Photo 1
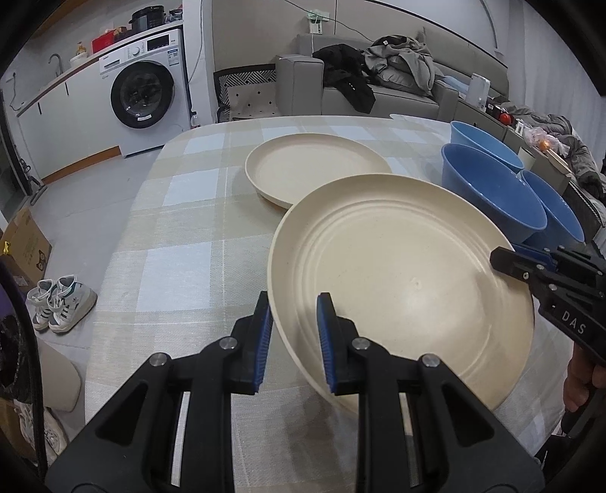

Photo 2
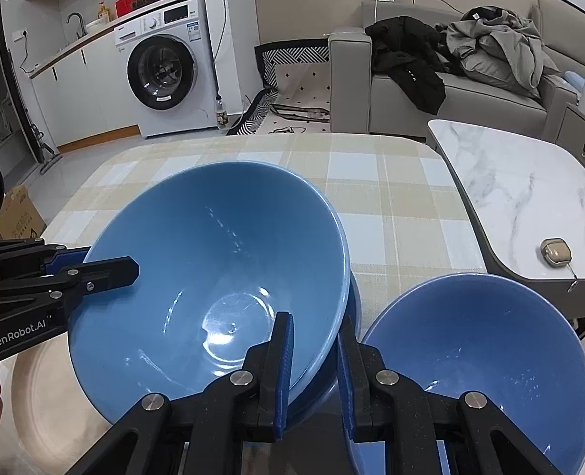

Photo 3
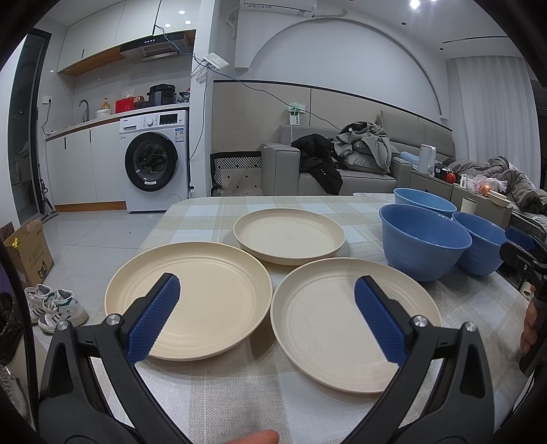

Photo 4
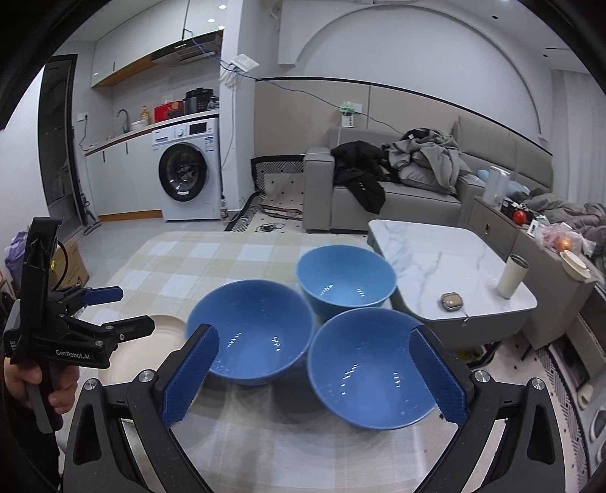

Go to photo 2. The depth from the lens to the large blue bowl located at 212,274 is 8 in.
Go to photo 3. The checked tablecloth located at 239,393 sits 5 in from the camera.
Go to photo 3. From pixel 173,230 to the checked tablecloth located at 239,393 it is 14 in.
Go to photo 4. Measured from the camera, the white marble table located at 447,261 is 29 in away.
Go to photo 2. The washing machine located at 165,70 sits 58 in from the camera.
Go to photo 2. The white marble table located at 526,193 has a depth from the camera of 19 in.
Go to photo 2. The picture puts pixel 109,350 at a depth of 6 in.
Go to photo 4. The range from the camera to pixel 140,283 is 17 in.
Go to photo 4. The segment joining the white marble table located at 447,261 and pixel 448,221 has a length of 38 in.
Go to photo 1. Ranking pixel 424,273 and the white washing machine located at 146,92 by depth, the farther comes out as the white washing machine located at 146,92.
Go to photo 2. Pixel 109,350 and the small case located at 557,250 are 23 in apart.
